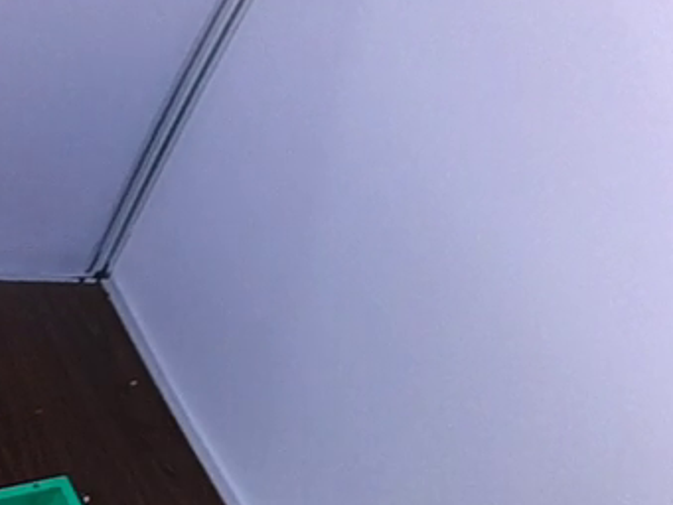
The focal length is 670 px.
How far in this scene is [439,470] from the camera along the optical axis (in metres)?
0.63

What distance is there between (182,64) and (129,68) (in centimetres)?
7.9

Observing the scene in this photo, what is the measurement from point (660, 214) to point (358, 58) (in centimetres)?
37.3

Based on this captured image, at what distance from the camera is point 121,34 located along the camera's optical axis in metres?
0.79

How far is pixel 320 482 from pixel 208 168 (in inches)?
17.08

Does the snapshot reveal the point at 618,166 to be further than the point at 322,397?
No

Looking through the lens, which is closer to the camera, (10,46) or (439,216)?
(439,216)

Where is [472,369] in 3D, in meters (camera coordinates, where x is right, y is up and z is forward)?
(0.130, -0.110, 0.621)

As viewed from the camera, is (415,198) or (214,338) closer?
(415,198)

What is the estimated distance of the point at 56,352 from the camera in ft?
2.68

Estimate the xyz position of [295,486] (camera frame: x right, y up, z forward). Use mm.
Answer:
(-46, -274, 752)

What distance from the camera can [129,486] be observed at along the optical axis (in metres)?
0.72

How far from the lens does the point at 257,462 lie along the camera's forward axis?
0.80 metres

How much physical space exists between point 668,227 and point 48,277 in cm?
84.9

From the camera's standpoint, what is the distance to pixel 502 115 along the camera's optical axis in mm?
616

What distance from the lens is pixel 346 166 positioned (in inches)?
28.90

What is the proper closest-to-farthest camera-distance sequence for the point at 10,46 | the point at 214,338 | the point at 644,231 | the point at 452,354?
the point at 644,231 → the point at 452,354 → the point at 10,46 → the point at 214,338

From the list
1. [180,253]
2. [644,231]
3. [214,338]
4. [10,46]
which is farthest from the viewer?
[180,253]

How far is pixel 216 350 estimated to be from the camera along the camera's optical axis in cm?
85.5

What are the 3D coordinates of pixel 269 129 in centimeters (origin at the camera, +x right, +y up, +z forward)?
(-8.1, 15.2, 81.4)

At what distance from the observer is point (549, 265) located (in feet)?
1.90

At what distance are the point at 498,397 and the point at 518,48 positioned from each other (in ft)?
1.08

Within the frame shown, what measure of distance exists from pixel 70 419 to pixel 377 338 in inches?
15.06
